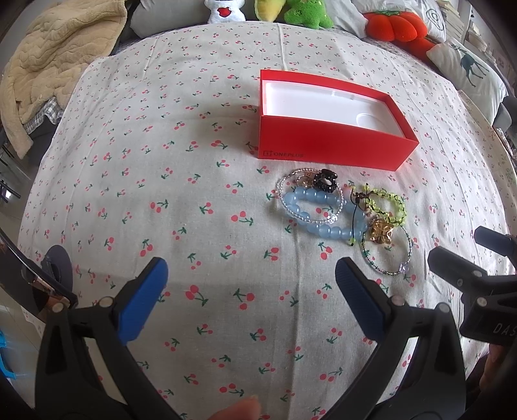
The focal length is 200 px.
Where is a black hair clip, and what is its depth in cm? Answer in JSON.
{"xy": [326, 181], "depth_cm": 18.1}
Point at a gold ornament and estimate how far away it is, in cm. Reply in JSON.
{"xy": [381, 233], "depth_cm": 15.7}
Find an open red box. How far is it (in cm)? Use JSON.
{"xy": [326, 147], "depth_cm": 17.7}
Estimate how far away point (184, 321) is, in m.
0.127
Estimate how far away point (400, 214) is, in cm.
16.9
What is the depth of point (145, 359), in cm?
10.8
